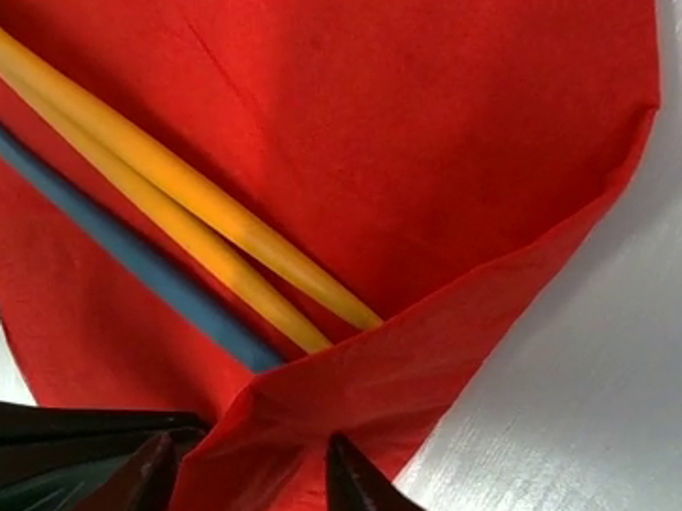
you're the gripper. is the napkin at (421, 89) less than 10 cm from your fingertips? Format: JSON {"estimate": true}
